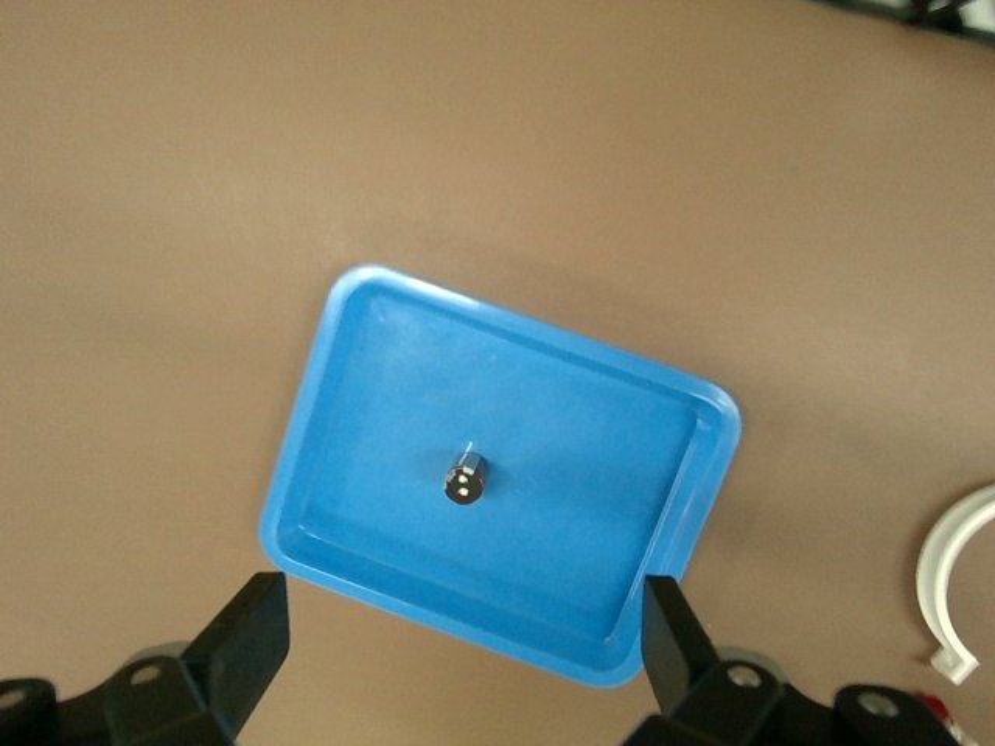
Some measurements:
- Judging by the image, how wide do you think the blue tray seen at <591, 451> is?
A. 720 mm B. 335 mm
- B
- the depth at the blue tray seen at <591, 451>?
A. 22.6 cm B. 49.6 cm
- B
